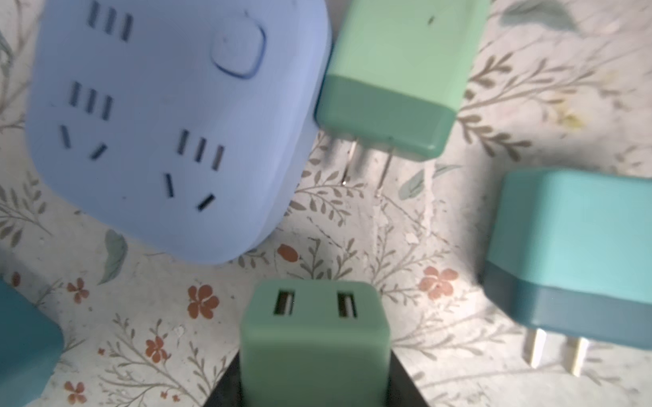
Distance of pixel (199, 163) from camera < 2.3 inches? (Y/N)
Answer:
N
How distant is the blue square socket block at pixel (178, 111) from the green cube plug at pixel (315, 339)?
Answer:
Just about 3.0 inches.
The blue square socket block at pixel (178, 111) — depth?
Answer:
3.3 inches or so.
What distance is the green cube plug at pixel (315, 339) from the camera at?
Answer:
Roughly 2.6 inches from the viewpoint.
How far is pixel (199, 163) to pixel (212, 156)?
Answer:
It comes to 0.2 inches.
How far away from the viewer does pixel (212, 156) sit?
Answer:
About 3.3 inches from the camera.
